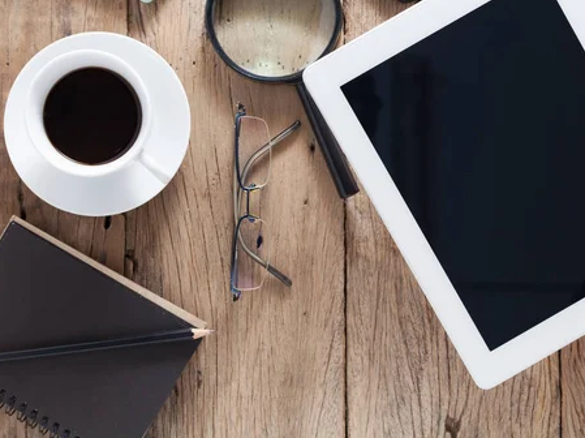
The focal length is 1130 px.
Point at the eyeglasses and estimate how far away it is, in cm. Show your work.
Pixel: (246, 204)
Edge pixels: (249, 290), (254, 117)
Size in the image = √((254 - 249)² + (290 - 117)²) = 173 px
True size ≈ 13.0 cm
Depth = focal length × true size / size in the image = 1130 × 13.0 / 173 = 84.9 cm
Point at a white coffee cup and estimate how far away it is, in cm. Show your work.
Pixel: (42, 95)
Edge pixels: (38, 72), (168, 181)
Size in the image = √((168 - 38)² + (181 - 72)²) = 170 px
True size ≈ 11.7 cm
Depth = focal length × true size / size in the image = 1130 × 11.7 / 170 = 77.8 cm
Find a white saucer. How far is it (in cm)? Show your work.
Pixel: (129, 175)
Edge pixels: (30, 188), (176, 76)
Size in the image = √((176 - 30)² + (188 - 76)²) = 184 px
True size ≈ 13.3 cm
Depth = focal length × true size / size in the image = 1130 × 13.3 / 184 = 81.7 cm
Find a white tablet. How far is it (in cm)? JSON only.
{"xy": [508, 163], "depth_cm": 73.9}
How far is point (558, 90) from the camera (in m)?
0.731
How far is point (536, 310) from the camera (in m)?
0.746
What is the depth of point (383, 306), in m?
0.867
